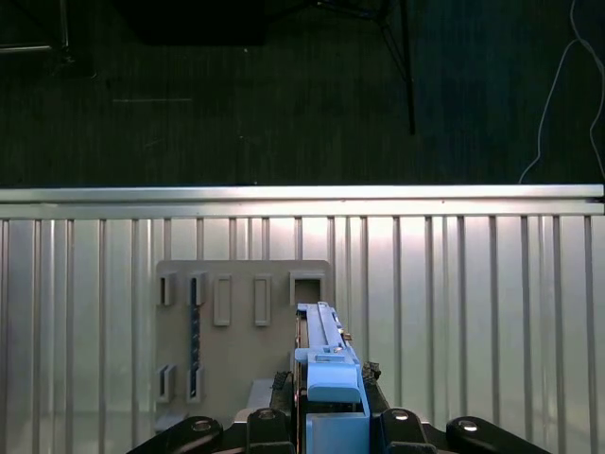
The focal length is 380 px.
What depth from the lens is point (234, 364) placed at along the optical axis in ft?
1.44

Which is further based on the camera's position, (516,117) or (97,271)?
(516,117)

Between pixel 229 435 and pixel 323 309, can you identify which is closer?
pixel 229 435

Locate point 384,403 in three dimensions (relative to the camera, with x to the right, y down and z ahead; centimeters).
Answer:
(2.8, 5.8, 12.6)

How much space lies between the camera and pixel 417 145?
127.5cm

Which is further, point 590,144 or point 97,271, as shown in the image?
point 590,144

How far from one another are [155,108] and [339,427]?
1.34 metres

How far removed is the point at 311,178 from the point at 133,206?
2.828 ft

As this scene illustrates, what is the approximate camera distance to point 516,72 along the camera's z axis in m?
1.29

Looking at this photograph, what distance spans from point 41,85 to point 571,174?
1.85m

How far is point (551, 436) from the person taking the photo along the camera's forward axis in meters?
0.45

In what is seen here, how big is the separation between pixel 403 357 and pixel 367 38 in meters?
1.17

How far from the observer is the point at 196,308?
1.416 ft

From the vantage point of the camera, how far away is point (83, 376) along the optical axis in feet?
1.46

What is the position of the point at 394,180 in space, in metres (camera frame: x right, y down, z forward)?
(0.317, -0.177, 1.272)

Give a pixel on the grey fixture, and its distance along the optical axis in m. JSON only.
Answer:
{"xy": [235, 331], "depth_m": 0.439}

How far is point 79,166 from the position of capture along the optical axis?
125.9 centimetres

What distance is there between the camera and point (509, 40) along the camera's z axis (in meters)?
1.30
